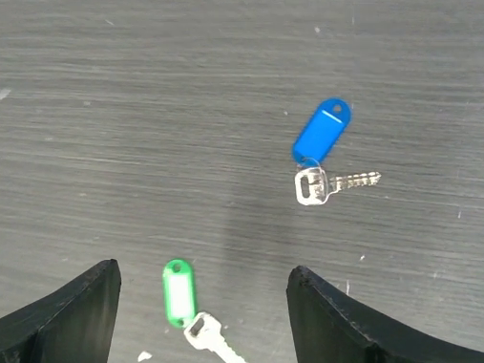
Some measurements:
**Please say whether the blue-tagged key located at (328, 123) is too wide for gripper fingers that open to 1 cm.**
yes

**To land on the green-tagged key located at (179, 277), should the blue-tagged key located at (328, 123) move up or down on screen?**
down

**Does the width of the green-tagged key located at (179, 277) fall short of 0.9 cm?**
no

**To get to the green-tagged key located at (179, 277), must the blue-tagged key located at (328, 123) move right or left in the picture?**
left

